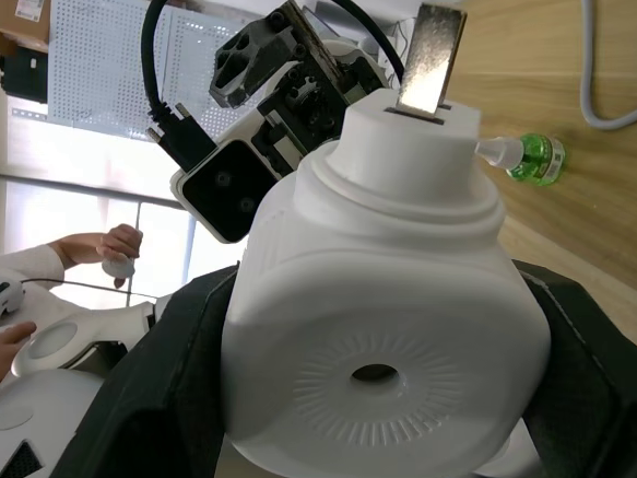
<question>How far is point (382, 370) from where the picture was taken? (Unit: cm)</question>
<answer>The camera is separated from point (382, 370) by 8.2 cm.</answer>
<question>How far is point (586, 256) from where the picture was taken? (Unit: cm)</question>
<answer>The camera is separated from point (586, 256) by 33.1 cm.</answer>
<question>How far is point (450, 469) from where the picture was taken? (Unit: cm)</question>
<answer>The camera is separated from point (450, 469) by 8.8 cm.</answer>
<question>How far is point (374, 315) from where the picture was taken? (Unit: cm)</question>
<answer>The camera is separated from point (374, 315) by 6.8 cm.</answer>
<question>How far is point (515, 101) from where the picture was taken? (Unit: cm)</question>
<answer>The camera is separated from point (515, 101) by 45.2 cm.</answer>
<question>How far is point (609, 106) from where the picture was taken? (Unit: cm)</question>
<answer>The camera is separated from point (609, 106) by 32.8 cm.</answer>
